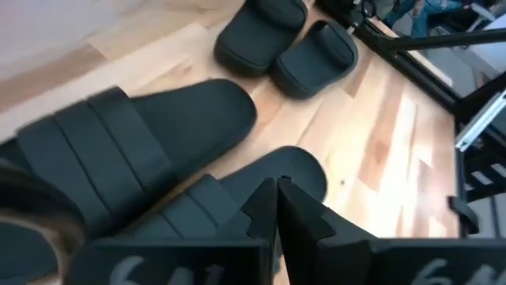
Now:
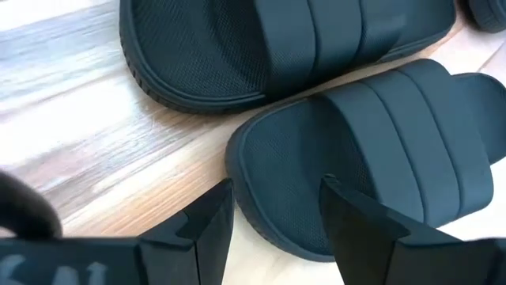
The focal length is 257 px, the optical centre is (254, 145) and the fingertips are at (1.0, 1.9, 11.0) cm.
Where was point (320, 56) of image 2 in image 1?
[112, 208]
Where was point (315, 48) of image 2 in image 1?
[103, 205]
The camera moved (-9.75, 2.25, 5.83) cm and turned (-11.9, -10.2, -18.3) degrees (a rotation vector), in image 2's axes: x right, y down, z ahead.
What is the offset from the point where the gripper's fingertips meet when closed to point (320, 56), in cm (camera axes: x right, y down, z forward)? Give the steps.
Match in image 1: (112, 208)
Lens distortion: small
Corrected for the turn = (112, 208) rotated by (11.9, 10.2, 18.3) degrees = (164, 115)
Disparity in x = 164 − 320 = -156 px
Pixels from centre = 164 − 254 = -90 px
Depth = (focal length × move right − pixels from centre × move ahead) ÷ disparity = (257 × (-9.75) − (-90) × 5.83) ÷ (-156) = (-2505.75 − (-524.7)) ÷ (-156) = -1981.05 ÷ (-156) = 12.7 cm
Right of the camera = (x − centre x) × depth ÷ focal length = (320 − 254) × 12.7 ÷ 257 = 3.3 cm
Down from the camera = (y − centre y) × depth ÷ focal length = (56 − 145) × 12.7 ÷ 257 = -4.4 cm
From the fingertips = (right, down, depth) − fingertips = (3.3, -4.4, 12.7) − (1.0, 1.9, 11.0) = (2.3, -6.3, 1.7) cm
Is that point where the fingertips would close? no
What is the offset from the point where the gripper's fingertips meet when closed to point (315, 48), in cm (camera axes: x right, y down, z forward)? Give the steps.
Match in image 1: (103, 205)
Lens distortion: small
Corrected for the turn = (103, 205) rotated by (11.9, 10.2, 18.3) degrees = (158, 110)
Disparity in x = 158 − 315 = -157 px
Pixels from centre = 158 − 254 = -96 px
Depth = (focal length × move right − pixels from centre × move ahead) ÷ disparity = (257 × (-9.75) − (-96) × 5.83) ÷ (-157) = (-2505.75 − (-559.68)) ÷ (-157) = -1946.07 ÷ (-157) = 12.4 cm
Right of the camera = (x − centre x) × depth ÷ focal length = (315 − 254) × 12.4 ÷ 257 = 2.9 cm
Down from the camera = (y − centre y) × depth ÷ focal length = (48 − 145) × 12.4 ÷ 257 = -4.7 cm
From the fingertips = (right, down, depth) − fingertips = (2.9, -4.7, 12.4) − (1.0, 1.9, 11.0) = (1.9, -6.6, 1.4) cm
Is that point where the fingertips would close? no
